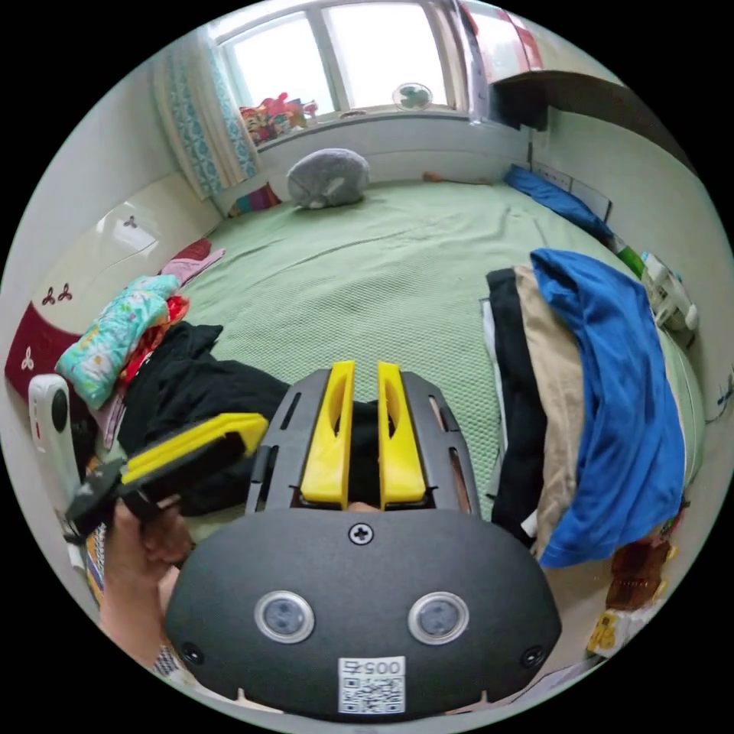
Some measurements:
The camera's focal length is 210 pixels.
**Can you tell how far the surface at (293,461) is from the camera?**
6.6 centimeters.

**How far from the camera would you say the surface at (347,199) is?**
72.0 centimeters.

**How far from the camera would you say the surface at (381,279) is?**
37.1 centimeters.

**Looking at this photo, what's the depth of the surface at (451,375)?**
25.1 centimeters.

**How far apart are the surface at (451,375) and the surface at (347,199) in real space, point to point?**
87.8 centimeters.

